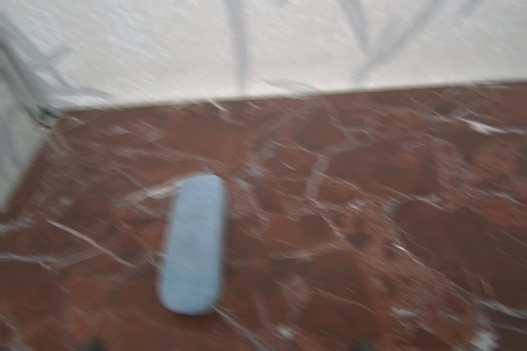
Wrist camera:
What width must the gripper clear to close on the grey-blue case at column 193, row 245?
Roughly 6.1cm
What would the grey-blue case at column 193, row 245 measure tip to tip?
Roughly 15.4cm
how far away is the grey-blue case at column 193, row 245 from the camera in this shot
Roughly 30.5cm
